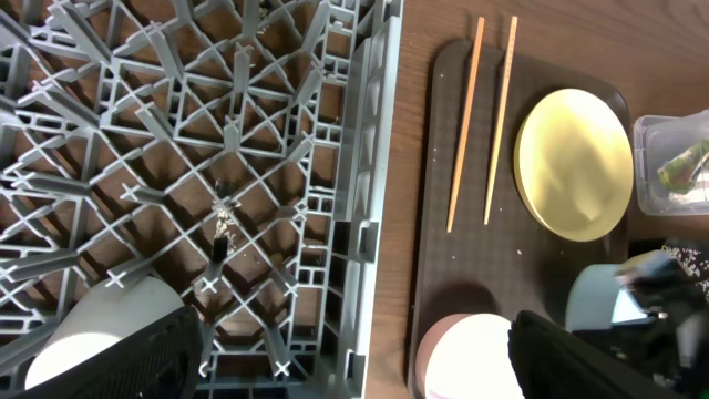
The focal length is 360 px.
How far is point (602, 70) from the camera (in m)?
0.480
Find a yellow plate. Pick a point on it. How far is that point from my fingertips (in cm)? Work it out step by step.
Where the fingertips would meet: at (353, 327), depth ≈ 9.5 cm
Yellow plate: at (572, 149), depth ≈ 44.9 cm
Ahead = object depth - fingertip depth = 44.9 - 9.5 = 35.4 cm
Right of the fingertips ≈ 27.1 cm
Down from the fingertips ≈ -9.8 cm
Distance = √(ahead² + right² + down²) = √(35.4² + 27.1² + (-9.8)²) = 45.6 cm
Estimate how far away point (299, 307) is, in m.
0.333
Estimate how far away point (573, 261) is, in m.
0.446
